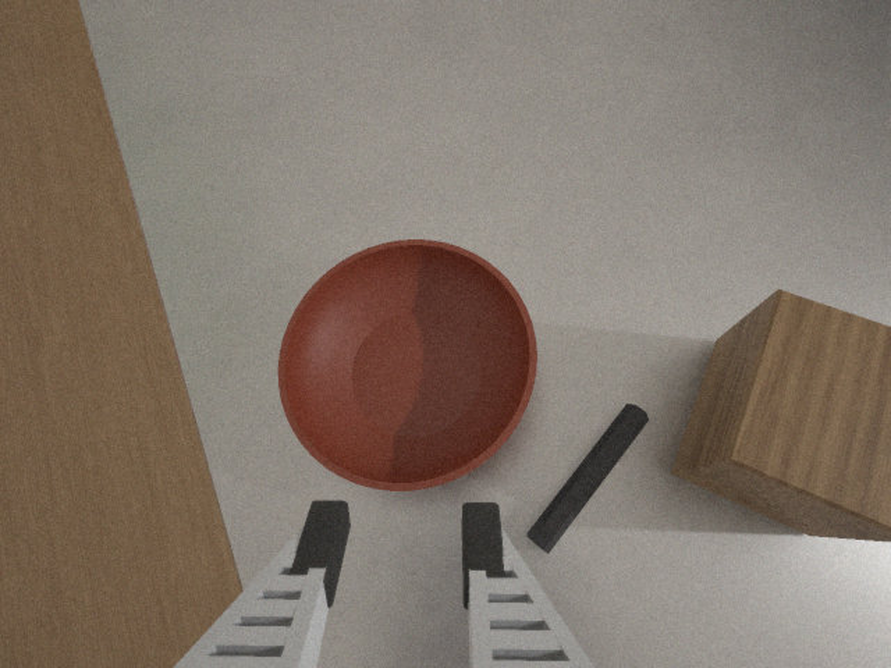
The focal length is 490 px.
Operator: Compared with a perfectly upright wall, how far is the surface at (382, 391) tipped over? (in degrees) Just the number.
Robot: 90
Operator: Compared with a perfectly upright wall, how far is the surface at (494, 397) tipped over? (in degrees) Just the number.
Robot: 54
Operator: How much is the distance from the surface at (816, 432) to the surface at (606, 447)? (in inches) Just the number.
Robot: 2.5
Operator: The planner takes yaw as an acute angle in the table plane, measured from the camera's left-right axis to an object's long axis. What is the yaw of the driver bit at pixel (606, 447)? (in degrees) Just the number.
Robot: 49
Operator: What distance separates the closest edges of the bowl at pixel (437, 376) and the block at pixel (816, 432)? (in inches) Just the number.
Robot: 2.2
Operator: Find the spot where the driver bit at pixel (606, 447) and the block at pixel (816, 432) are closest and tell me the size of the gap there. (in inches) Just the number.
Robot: 0.5
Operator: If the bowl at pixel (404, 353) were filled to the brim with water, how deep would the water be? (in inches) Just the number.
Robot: 0.9
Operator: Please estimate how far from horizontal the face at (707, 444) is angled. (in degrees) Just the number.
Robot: 90
